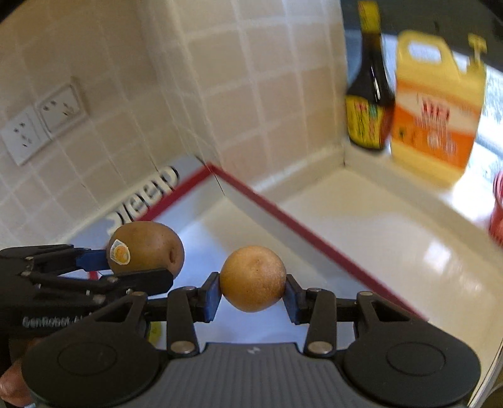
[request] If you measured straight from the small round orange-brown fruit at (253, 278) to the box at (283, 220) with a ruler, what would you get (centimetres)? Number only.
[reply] 11.9
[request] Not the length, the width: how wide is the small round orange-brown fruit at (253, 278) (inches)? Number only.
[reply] 1.5
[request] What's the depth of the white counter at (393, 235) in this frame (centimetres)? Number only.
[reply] 30.4
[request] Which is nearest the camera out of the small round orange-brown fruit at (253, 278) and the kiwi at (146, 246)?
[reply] small round orange-brown fruit
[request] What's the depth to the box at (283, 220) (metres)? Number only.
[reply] 0.230
